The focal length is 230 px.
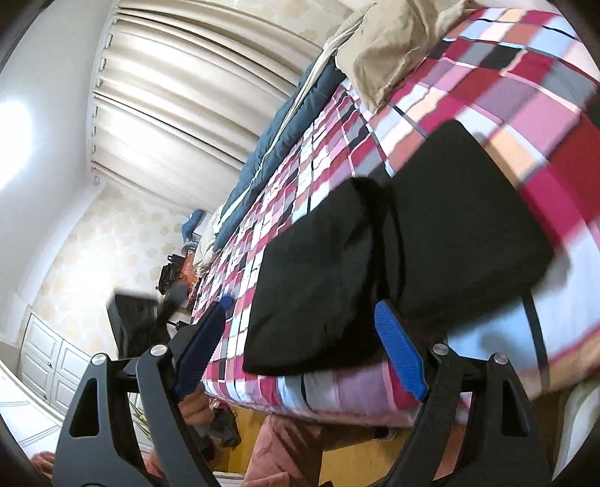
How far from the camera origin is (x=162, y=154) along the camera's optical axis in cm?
168.9

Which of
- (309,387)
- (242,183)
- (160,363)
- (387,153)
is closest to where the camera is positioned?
(160,363)

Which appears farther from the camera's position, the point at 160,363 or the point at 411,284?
the point at 411,284

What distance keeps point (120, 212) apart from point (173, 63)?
1.809 metres

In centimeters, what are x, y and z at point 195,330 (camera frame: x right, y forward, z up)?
(-4.4, 8.5, -3.7)

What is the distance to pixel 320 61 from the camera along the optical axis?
695 millimetres

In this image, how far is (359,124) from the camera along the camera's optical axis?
1.443 ft

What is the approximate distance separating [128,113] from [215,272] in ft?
5.383

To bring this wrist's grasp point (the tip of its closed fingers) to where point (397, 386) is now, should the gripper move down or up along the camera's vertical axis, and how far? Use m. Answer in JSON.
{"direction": "down", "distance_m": 0.080}

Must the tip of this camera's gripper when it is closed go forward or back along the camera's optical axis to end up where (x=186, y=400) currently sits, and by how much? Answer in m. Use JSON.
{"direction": "forward", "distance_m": 0.045}

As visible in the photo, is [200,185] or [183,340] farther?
[200,185]

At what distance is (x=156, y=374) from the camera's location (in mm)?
56

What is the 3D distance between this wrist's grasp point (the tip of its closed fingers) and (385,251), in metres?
0.091

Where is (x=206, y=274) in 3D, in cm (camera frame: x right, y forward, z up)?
(-67.9, 156.1, -23.5)

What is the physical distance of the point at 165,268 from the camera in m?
2.005

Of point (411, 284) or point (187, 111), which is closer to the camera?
point (411, 284)

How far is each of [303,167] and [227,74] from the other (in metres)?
1.243

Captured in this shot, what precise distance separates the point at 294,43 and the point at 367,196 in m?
1.548

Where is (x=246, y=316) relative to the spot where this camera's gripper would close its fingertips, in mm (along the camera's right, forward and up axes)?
(-124, 373, -135)

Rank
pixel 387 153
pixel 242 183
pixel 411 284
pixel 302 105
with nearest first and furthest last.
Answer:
1. pixel 411 284
2. pixel 387 153
3. pixel 302 105
4. pixel 242 183

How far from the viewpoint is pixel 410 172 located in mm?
185

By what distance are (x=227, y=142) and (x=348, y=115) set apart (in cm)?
141.6

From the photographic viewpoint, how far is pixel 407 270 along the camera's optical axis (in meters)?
0.160

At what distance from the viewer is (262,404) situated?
34.6cm

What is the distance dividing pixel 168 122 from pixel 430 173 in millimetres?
2004

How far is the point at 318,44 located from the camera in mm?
1109

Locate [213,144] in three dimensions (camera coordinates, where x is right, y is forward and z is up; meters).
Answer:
(-0.697, 1.654, 0.782)
